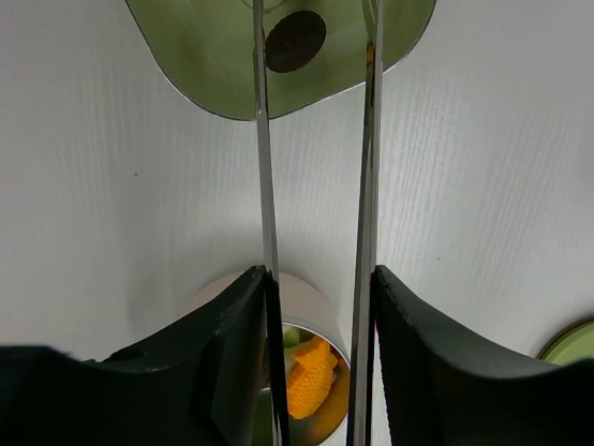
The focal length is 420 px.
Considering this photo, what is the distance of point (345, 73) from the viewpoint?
224 millimetres

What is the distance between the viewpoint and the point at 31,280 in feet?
0.898

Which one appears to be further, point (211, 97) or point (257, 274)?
point (211, 97)

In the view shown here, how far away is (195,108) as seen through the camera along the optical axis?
0.795 ft

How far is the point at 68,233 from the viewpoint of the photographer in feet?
0.866

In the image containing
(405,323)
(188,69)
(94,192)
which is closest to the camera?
(405,323)

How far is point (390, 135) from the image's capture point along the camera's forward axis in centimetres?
25.8

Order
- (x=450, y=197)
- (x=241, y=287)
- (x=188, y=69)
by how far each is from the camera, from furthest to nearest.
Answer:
1. (x=450, y=197)
2. (x=188, y=69)
3. (x=241, y=287)

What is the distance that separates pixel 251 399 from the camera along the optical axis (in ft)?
0.385

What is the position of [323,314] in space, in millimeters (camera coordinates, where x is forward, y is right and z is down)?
(262, 17, 57)

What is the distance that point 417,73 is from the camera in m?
0.245

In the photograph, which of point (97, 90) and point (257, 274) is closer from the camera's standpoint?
point (257, 274)

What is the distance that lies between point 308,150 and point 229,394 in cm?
18.6

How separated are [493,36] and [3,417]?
0.918ft

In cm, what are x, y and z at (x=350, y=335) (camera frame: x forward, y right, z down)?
(31.5, 4.0, 8.5)

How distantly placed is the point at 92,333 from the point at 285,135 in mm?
191

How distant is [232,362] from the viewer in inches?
3.70

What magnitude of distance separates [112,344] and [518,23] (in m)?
0.336

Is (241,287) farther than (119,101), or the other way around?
(119,101)

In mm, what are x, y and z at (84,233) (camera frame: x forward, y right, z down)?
(265, -132, 6)

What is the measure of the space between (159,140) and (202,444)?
20.4cm

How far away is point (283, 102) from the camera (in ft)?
0.733

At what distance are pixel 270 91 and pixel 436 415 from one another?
0.629 feet
